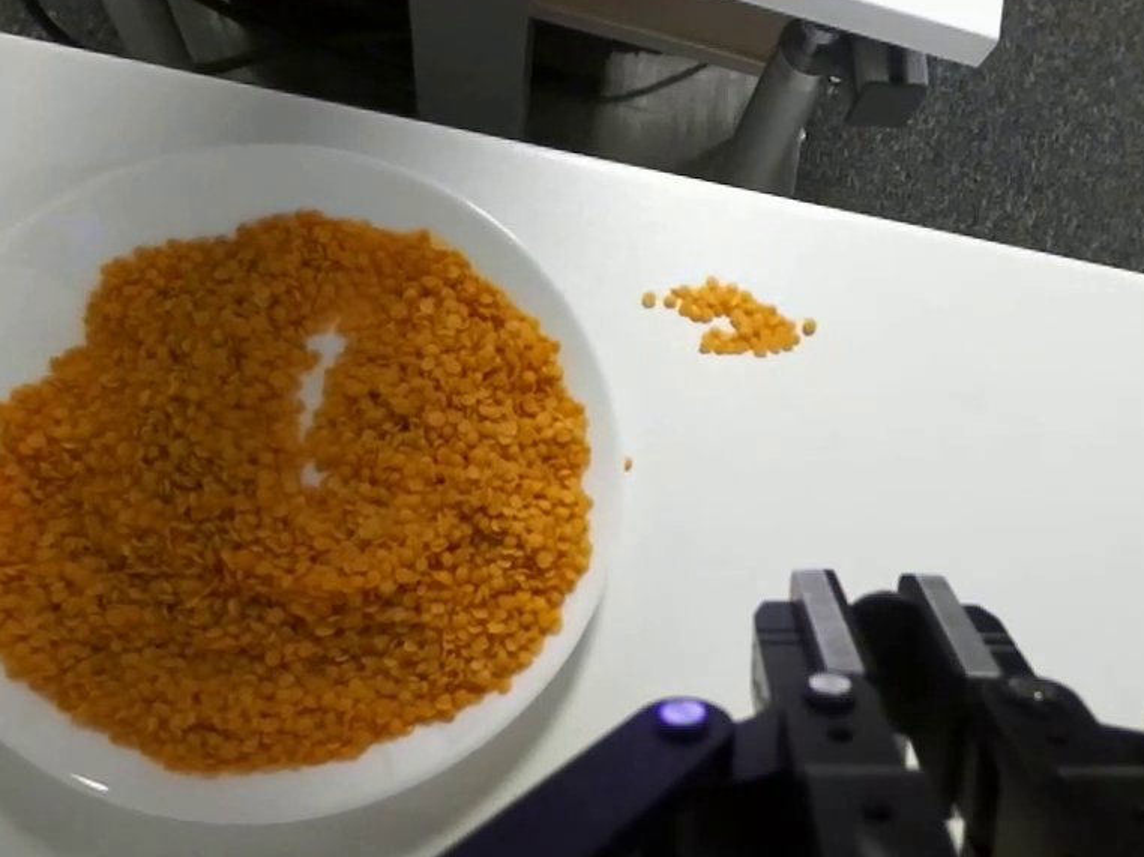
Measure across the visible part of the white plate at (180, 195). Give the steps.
Physical size ≈ 18.4 cm
Edge pixels: (247, 146), (266, 821)
Size in the image = √((266 - 247)² + (821 - 146)²) = 675 px
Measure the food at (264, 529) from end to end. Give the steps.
Physical size ≈ 15.3 cm
Edge pixels: (102, 731), (474, 271)
Size in the image = √((474 - 102)² + (731 - 271)²) = 592 px
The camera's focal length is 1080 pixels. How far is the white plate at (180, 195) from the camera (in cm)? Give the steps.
Depth = focal length · physical size / size in the image = 1080 · 18.4 / 675 = 29.4 cm
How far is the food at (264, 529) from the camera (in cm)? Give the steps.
Depth = focal length · physical size / size in the image = 1080 · 15.3 / 592 = 27.9 cm
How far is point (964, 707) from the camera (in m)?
0.135
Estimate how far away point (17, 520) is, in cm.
27.7
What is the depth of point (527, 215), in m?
0.336
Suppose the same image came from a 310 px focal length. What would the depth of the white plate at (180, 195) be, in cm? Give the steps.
Depth = focal length · physical size / size in the image = 310 · 18.4 / 675 = 8.5 cm
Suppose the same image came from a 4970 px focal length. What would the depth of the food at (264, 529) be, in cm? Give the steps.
Depth = focal length · physical size / size in the image = 4970 · 15.3 / 592 = 128.4 cm
